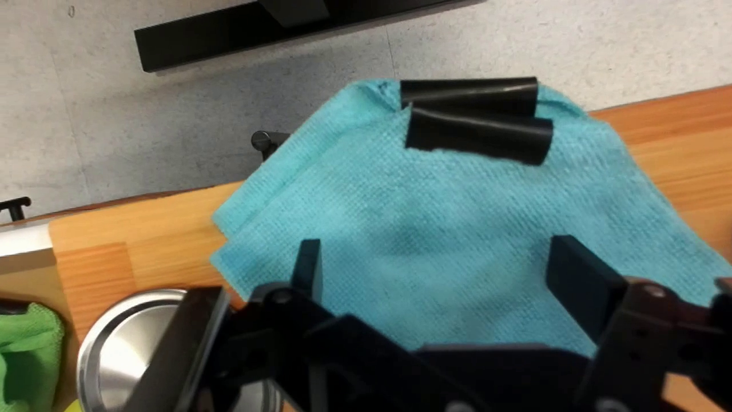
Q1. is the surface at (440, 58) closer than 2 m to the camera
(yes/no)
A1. yes

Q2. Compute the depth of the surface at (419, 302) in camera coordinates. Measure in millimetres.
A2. 175 mm

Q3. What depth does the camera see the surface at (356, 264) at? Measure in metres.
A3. 0.175 m

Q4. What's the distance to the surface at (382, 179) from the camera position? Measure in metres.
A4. 0.167 m

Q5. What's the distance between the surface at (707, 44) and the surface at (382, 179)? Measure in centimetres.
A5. 79.1 cm

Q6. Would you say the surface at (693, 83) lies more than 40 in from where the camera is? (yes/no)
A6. no

